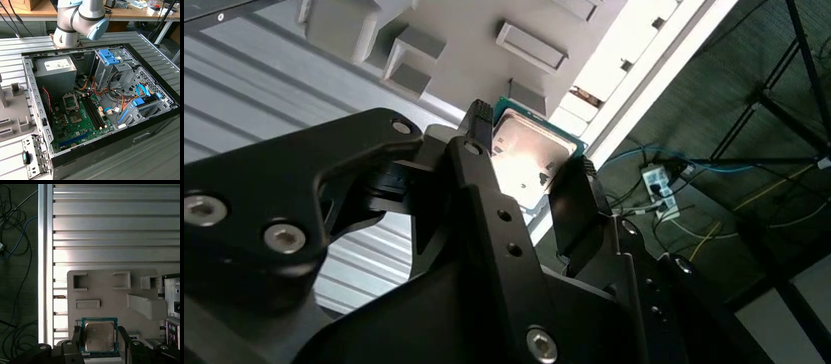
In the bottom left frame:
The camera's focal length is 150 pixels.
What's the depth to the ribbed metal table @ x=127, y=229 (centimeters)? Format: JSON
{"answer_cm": 37.2}

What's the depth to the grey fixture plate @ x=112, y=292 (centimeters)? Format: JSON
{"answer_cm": 35.3}

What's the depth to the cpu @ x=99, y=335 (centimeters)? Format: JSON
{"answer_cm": 15.1}

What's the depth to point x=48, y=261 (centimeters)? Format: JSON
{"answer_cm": 36.2}

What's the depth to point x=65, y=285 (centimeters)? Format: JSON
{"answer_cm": 36.1}

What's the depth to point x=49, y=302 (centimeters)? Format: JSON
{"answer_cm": 35.6}

